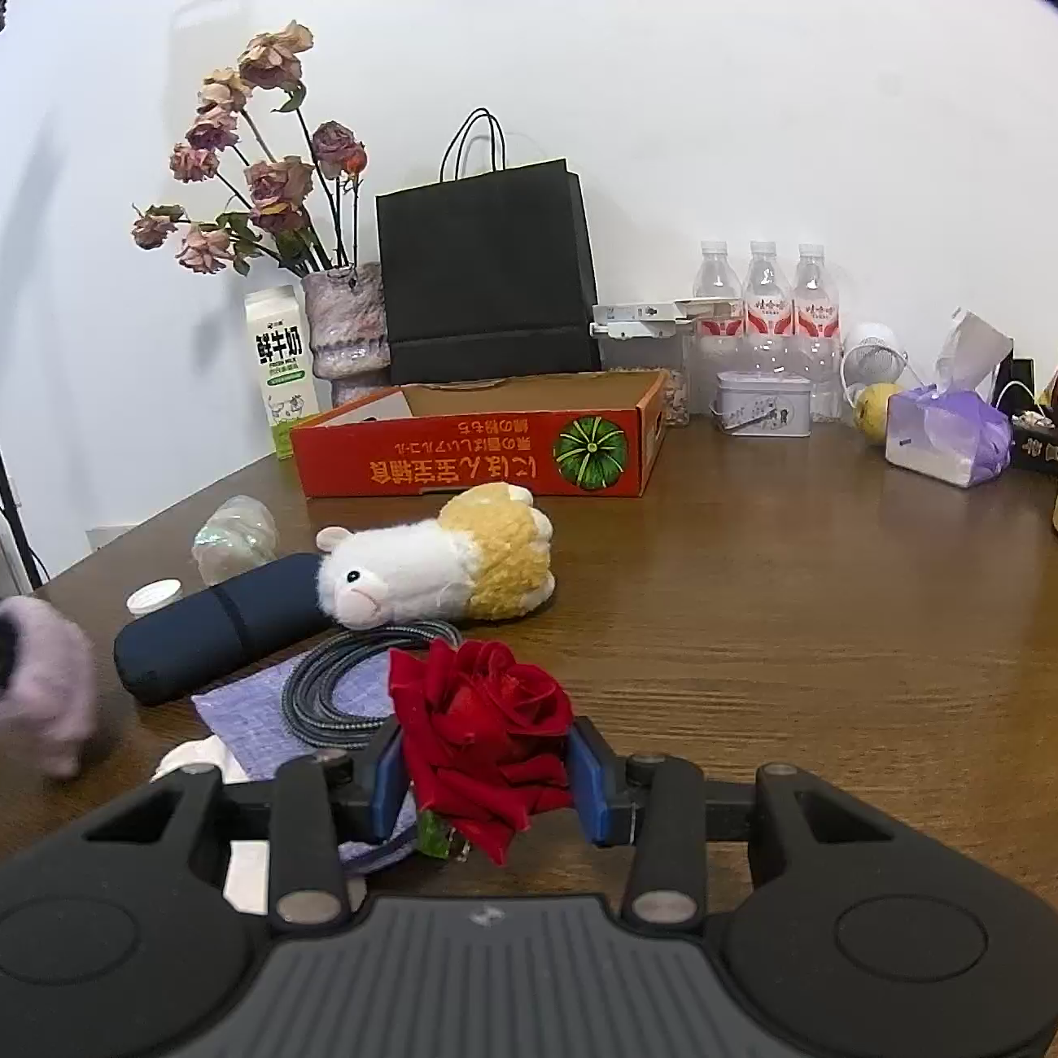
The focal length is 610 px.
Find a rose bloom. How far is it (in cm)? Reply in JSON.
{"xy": [204, 251], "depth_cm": 61.2}
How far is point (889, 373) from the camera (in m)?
0.582
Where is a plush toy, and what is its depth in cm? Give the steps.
Pixel: (480, 560)
Endpoints: (322, 563), (550, 547)
Size in the image = √((550 - 322)² + (563 - 547)²) = 229 px
Real size ≈ 11.6 cm
Distance from the camera = focal length · real size / size in the image = 610 · 11.6 / 229 = 30.9 cm
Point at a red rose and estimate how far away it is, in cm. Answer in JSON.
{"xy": [485, 721], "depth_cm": 12.5}
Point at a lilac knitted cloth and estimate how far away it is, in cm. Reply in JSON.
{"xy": [241, 714], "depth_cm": 25.1}
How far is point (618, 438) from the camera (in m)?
0.446
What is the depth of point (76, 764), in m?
0.230
